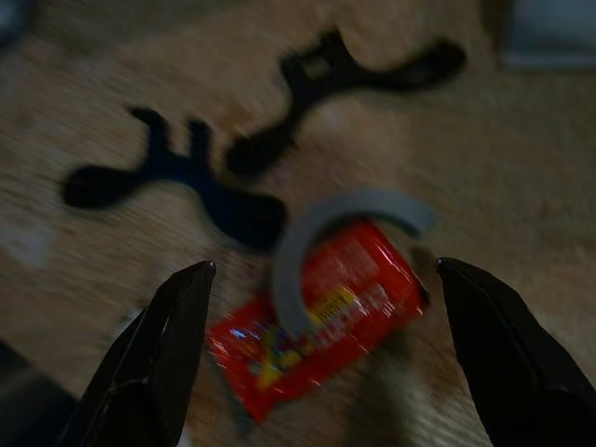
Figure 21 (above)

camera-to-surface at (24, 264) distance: 14.3 cm.
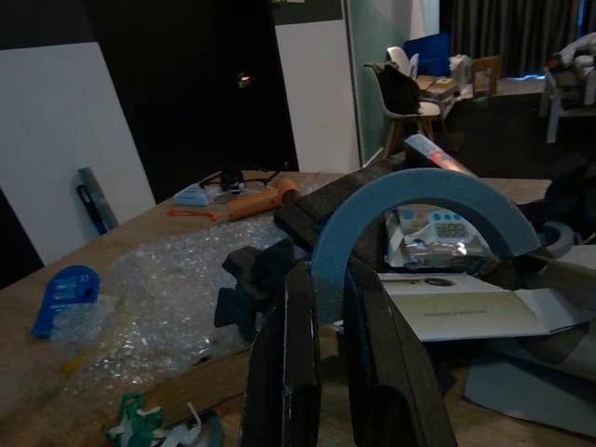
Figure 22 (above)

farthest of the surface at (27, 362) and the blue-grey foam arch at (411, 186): The surface at (27, 362).
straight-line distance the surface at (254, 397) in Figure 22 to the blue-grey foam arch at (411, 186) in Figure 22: 6.7 cm.
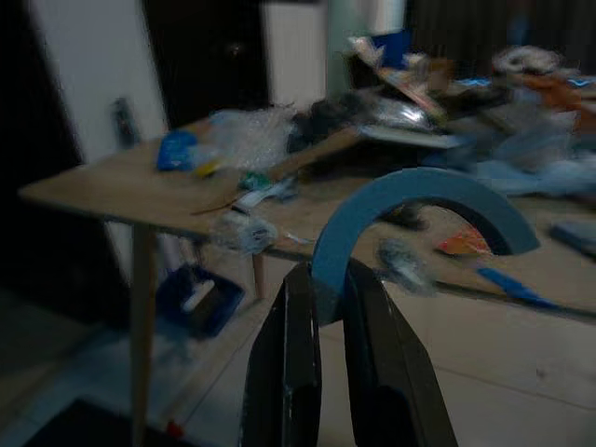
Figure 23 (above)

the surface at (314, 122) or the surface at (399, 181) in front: The surface at (399, 181).
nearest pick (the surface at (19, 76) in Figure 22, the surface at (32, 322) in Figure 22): The surface at (32, 322) in Figure 22.
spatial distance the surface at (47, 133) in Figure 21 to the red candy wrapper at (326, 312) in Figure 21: 14.4 cm.
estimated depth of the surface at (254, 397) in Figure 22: 6.7 cm.
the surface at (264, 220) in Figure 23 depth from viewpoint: 47.7 cm.
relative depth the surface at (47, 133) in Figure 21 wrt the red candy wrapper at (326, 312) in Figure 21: 5.6 cm.
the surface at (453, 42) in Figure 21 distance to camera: 14.5 cm.
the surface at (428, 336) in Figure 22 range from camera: 22.8 cm.
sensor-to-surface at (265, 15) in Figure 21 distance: 16.7 cm.
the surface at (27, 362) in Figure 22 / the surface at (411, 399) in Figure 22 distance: 43.0 cm.
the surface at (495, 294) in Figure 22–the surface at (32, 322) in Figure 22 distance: 48.4 cm.
